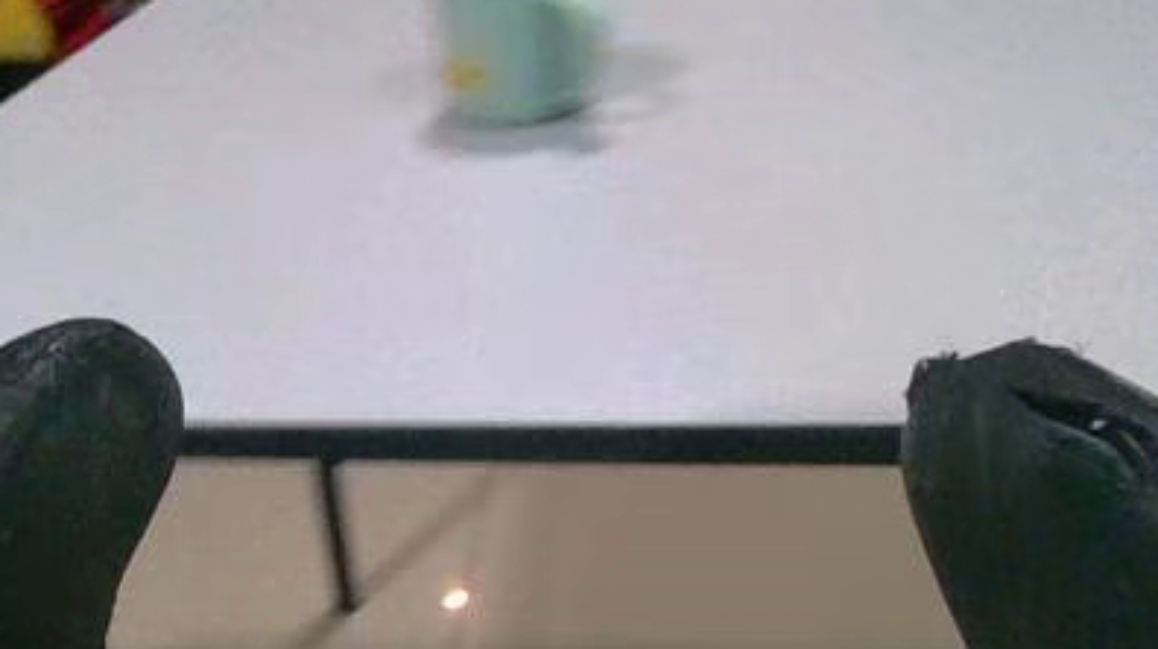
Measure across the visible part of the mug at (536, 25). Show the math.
Physical span ≈ 7.6 cm
Edge pixels: (444, 43), (604, 12)
Apparent span = sqrt((604 - 444)^2 + (43 - 12)^2) = 163 px
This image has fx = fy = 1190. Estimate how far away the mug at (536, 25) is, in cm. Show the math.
Distance from the camera = focal length * physical span / apparent span = 1190 * 7.6 / 163 = 55.5 cm
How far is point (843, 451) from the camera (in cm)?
35.2
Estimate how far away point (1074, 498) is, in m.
0.077
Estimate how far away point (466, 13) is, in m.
0.543
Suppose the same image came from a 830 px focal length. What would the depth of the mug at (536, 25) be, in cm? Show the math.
Distance from the camera = focal length * physical span / apparent span = 830 * 7.6 / 163 = 38.7 cm
